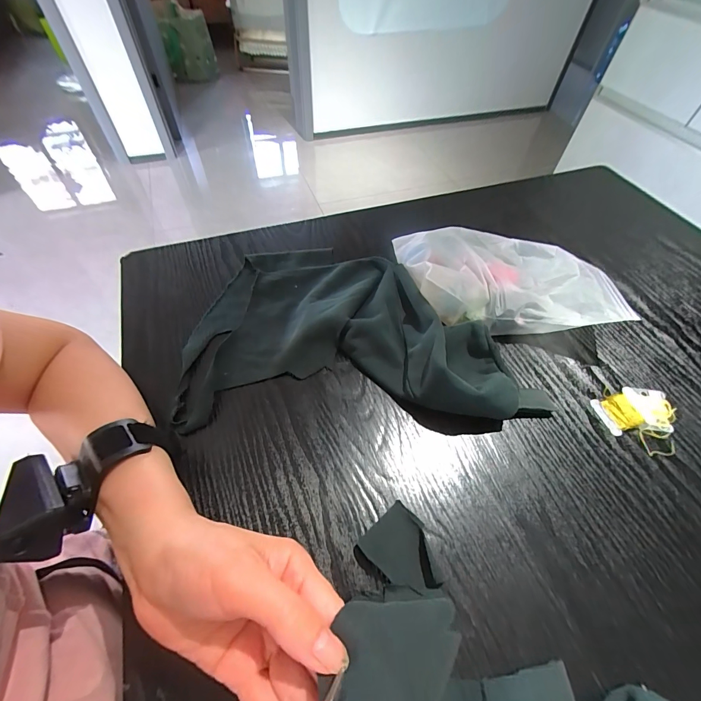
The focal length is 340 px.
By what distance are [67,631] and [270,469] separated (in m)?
0.202

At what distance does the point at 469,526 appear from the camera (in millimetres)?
272

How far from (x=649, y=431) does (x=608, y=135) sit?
4.808 ft

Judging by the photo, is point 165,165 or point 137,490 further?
point 165,165

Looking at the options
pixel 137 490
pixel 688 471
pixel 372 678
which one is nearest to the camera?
pixel 372 678

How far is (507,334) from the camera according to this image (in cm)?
37.3

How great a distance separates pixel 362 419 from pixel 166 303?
0.261 m

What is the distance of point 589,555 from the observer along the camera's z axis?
0.859 feet

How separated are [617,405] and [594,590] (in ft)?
0.534

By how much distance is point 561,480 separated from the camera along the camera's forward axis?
29.2cm

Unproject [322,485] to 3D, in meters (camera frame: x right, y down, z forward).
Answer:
(-0.023, 0.111, 0.284)

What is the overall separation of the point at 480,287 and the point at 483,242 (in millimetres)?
84

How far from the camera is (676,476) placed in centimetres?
29.8

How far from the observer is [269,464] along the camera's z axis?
291 mm

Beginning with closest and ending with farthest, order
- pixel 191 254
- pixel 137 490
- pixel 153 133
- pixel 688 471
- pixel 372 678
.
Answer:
pixel 372 678 → pixel 137 490 → pixel 688 471 → pixel 191 254 → pixel 153 133

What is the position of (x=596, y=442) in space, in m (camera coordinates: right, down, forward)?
(0.224, 0.084, 0.313)

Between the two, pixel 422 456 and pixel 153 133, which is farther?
pixel 153 133

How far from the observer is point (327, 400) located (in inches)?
12.85

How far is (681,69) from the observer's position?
3.426 feet

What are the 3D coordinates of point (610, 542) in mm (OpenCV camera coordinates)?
(202, 149, 267)

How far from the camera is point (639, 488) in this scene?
291mm

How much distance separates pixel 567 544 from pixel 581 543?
0.012 metres

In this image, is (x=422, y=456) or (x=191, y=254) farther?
(x=191, y=254)
